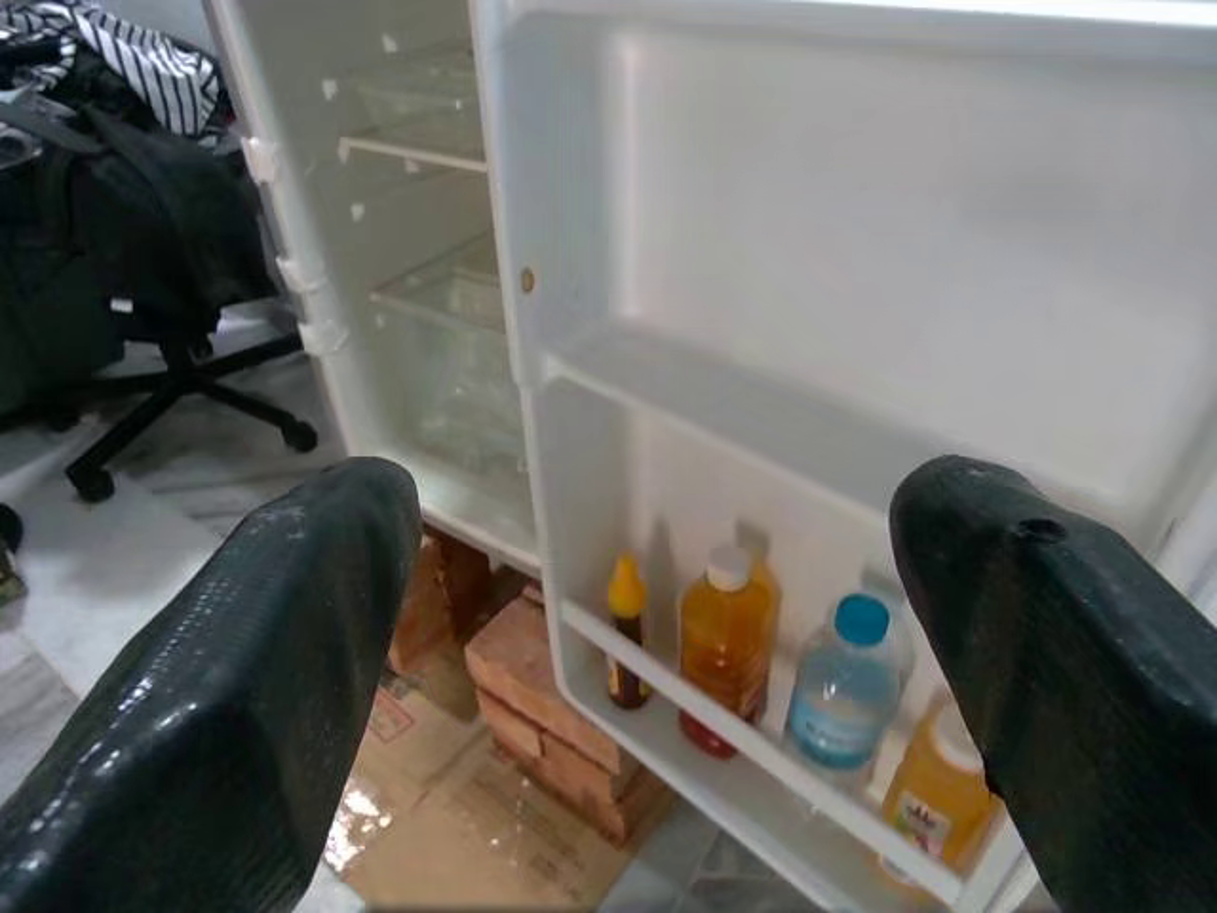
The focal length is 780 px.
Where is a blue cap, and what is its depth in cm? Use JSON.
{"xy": [862, 621], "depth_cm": 44.7}
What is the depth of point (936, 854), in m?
0.45
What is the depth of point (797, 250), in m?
0.39
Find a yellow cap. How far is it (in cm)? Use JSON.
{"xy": [626, 592], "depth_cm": 58.5}
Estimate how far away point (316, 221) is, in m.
0.81
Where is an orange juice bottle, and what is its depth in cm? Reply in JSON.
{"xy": [725, 624], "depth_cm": 52.6}
